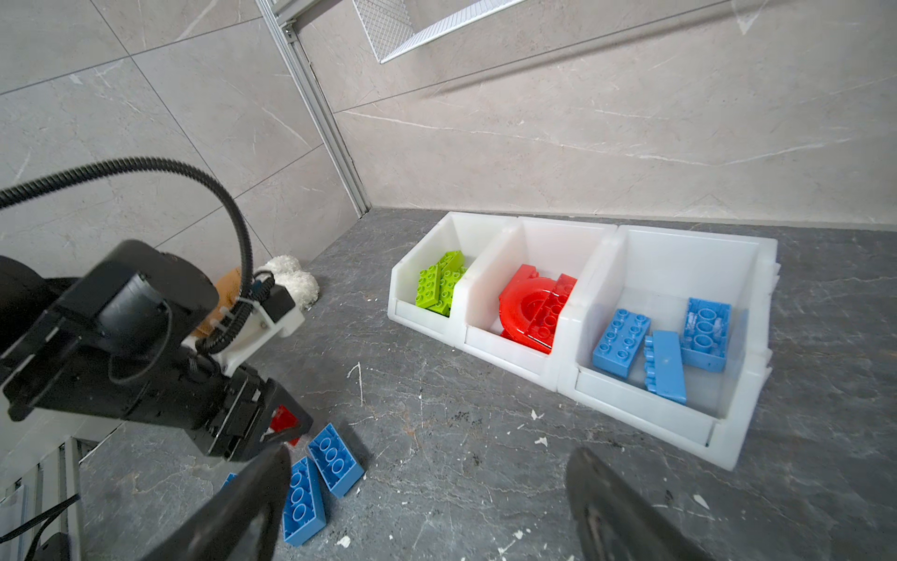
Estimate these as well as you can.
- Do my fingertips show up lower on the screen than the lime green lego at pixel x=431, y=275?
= yes
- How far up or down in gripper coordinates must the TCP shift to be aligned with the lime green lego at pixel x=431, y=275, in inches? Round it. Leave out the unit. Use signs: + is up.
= -4
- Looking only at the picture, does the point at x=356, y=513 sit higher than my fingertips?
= no
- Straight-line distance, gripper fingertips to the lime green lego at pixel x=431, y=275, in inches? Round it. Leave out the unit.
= 14
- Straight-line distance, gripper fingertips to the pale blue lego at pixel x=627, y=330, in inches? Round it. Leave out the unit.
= 11
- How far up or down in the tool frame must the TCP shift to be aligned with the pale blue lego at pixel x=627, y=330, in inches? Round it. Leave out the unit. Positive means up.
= -4
